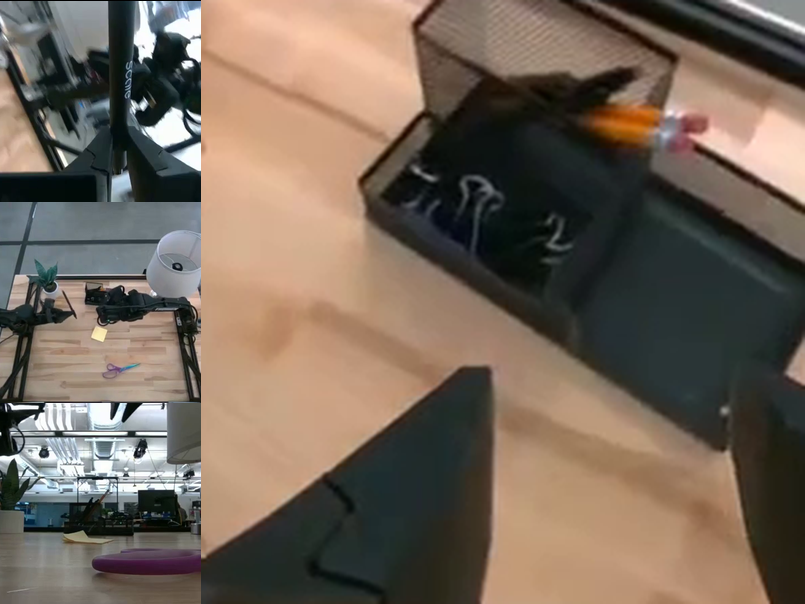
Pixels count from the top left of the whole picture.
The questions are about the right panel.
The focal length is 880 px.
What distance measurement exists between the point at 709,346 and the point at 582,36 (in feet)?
0.501

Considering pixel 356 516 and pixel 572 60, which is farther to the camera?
pixel 572 60

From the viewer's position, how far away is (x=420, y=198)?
1.386ft

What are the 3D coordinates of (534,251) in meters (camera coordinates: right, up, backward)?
(0.015, 0.024, -0.412)

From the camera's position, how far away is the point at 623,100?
35.5cm

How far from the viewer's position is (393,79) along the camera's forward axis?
0.469 m

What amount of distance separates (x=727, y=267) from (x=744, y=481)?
0.332 meters

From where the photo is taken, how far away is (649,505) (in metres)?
0.385

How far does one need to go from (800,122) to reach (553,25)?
0.159m

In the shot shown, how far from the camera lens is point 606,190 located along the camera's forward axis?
1.356 ft

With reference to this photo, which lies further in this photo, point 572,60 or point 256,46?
point 256,46

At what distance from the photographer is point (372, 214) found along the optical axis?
43.0 centimetres

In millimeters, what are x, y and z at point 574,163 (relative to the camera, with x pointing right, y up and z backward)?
(35, 67, -420)

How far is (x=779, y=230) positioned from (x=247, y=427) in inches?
10.23

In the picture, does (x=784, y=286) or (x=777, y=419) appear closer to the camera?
(x=777, y=419)

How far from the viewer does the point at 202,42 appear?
0.479 m

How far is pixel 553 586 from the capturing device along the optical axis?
1.228 ft

